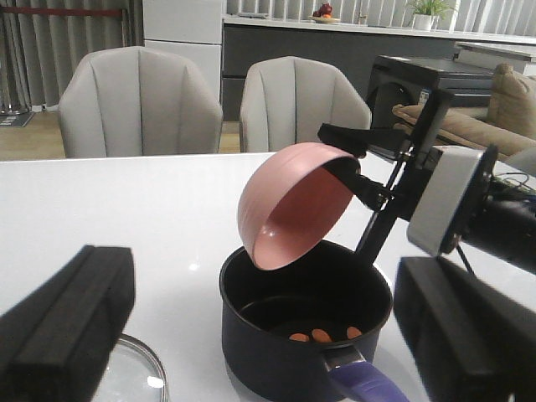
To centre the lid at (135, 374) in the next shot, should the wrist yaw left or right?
left

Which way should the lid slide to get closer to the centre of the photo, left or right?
right

